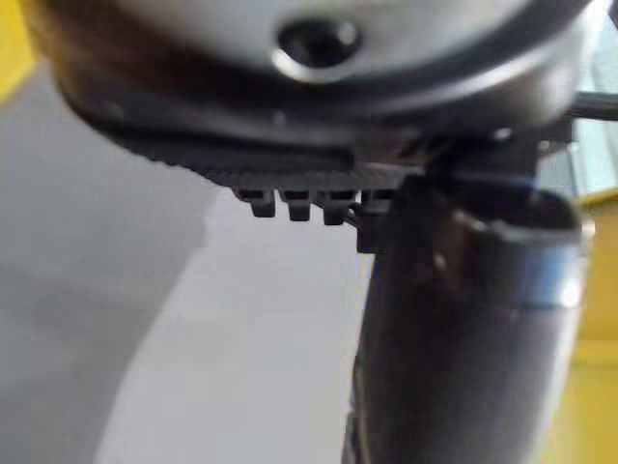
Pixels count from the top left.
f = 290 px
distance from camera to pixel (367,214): 12 centimetres
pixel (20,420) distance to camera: 17 centimetres
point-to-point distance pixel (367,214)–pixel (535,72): 8 centimetres
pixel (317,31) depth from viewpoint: 4 centimetres
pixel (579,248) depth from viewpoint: 4 centimetres
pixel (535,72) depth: 4 centimetres
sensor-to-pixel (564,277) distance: 4 centimetres
